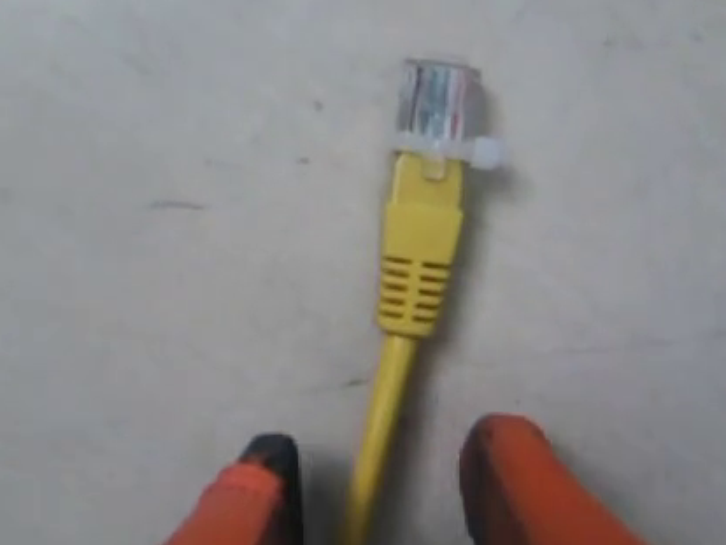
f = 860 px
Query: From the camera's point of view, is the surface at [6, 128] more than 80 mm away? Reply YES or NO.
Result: YES
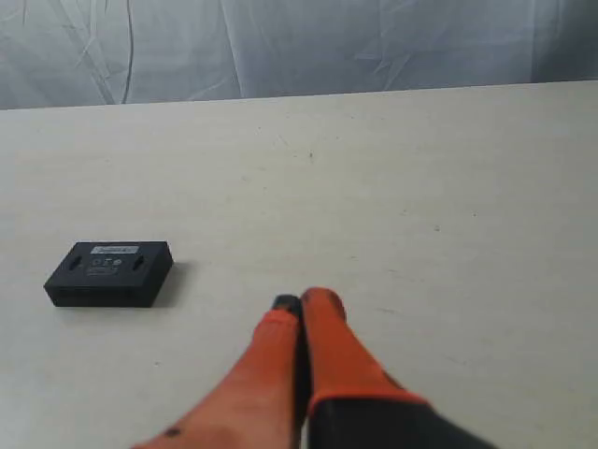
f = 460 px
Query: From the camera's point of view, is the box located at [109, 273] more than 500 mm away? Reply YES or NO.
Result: NO
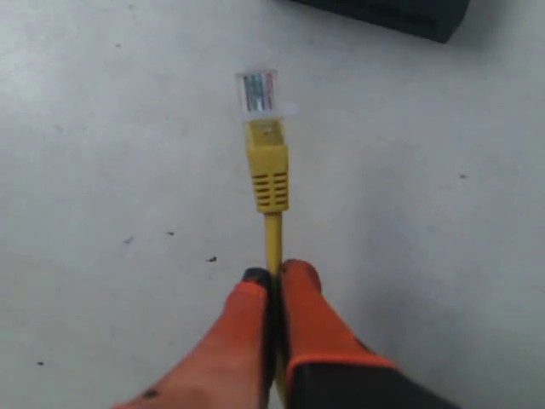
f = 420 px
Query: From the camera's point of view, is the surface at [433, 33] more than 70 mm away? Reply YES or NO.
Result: YES
